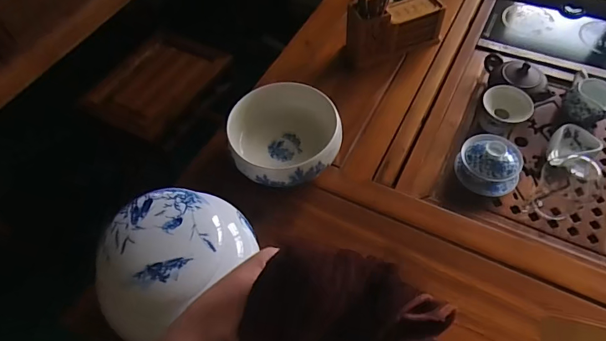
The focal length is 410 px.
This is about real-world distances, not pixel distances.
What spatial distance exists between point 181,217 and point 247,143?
0.27 metres

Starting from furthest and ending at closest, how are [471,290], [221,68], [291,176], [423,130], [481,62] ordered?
[221,68] → [481,62] → [423,130] → [291,176] → [471,290]

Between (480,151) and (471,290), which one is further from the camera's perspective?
(480,151)

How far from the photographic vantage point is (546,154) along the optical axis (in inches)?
29.00

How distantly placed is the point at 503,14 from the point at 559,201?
1.651 feet

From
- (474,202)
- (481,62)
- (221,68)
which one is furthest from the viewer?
(221,68)

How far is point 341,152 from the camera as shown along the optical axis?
0.74m

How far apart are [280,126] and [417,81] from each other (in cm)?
29.2

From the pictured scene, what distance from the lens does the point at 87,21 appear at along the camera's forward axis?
4.500 feet

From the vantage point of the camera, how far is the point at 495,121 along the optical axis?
0.74m

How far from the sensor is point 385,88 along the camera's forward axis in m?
0.80

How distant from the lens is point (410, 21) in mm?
798

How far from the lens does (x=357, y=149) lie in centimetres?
73.6

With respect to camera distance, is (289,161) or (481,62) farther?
(481,62)

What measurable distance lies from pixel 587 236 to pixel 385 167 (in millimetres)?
335

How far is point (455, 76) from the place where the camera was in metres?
0.85

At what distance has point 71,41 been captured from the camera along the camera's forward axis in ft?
4.43

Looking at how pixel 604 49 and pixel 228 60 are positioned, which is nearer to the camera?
pixel 604 49

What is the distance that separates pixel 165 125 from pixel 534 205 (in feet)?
3.44

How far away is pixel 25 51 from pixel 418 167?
1.22 metres

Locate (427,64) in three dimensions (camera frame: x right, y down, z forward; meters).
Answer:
(0.251, -0.214, 0.832)

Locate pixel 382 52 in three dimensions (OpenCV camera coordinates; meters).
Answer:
(0.161, -0.238, 0.831)

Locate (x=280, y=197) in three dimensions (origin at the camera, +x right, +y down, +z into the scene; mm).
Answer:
(-38, 45, 696)
